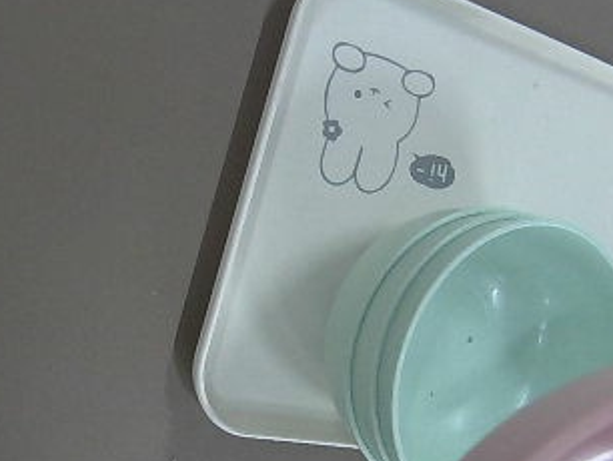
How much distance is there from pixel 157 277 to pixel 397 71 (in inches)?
5.81

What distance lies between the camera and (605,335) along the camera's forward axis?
43.5cm

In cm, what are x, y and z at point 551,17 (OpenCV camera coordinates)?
(12.5, -10.9, 48.0)

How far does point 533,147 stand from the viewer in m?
0.490

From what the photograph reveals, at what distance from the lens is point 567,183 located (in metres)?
0.508

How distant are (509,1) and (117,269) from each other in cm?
23.4

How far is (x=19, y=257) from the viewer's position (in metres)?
0.366

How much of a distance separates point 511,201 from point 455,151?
0.048m

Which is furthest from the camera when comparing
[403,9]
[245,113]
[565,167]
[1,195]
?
[565,167]

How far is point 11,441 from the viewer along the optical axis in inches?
14.93

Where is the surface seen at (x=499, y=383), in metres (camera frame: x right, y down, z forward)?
(0.095, 0.075, 0.458)

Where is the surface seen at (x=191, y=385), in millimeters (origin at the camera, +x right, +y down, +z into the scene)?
(-52, 70, 416)

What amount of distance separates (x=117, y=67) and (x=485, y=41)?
0.187 metres

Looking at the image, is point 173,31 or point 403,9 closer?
point 173,31

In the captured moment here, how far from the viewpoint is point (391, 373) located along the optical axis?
0.360m

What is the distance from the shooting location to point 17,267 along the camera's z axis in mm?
366

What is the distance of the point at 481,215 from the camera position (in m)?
0.393

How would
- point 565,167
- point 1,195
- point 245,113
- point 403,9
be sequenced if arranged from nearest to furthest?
point 1,195 → point 245,113 → point 403,9 → point 565,167

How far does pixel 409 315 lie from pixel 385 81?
12.7 centimetres

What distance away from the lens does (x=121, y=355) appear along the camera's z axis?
1.302 ft

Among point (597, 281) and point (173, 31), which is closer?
point (173, 31)

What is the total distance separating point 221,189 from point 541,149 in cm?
18.5

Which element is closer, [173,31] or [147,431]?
[173,31]
